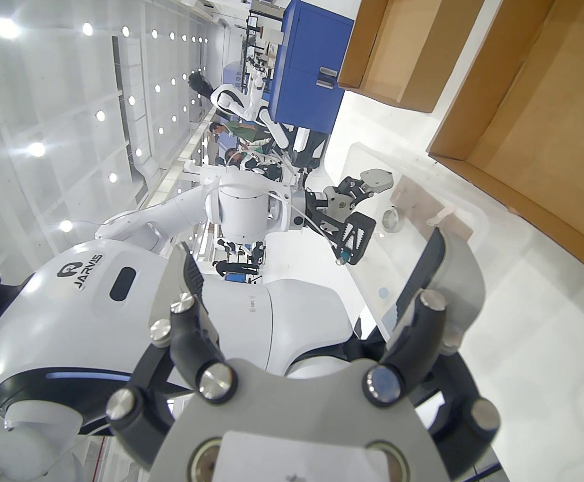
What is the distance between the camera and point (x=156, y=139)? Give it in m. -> 5.294 m
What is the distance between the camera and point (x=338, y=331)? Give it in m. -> 0.509 m
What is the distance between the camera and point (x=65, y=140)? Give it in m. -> 3.186 m
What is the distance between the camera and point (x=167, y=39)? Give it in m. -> 4.719 m
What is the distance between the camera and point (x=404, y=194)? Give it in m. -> 0.405 m
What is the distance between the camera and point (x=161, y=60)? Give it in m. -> 4.762 m
